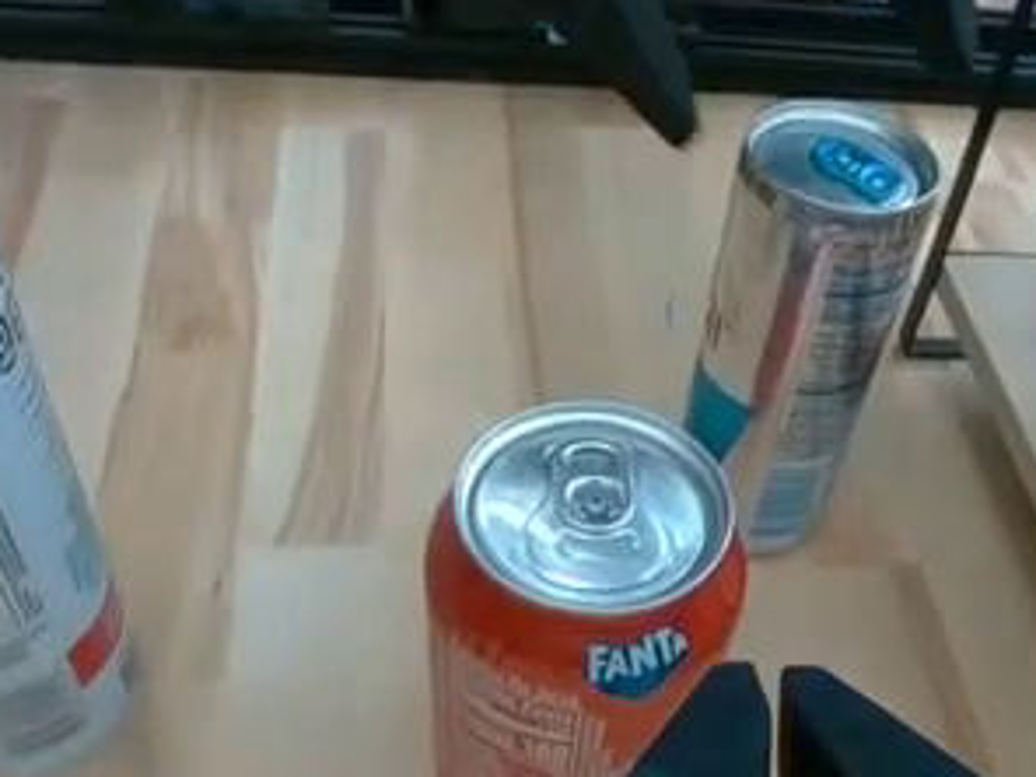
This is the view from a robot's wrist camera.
Is it untrue that the silver can at (838,183) is not right of the glossy metal can at (589,558)? yes
Scrolling through this picture from its lower end, which of the glossy metal can at (589,558) or the silver can at (838,183) do you come across first? the glossy metal can
A scanner reads this picture one horizontal line at a time, beginning with the bottom line. Which of the silver can at (838,183) or the glossy metal can at (589,558) does it reach first? the glossy metal can
Going sideways from the left border of the picture to the silver can at (838,183), would the path cross the glossy metal can at (589,558)'s horizontal position? yes
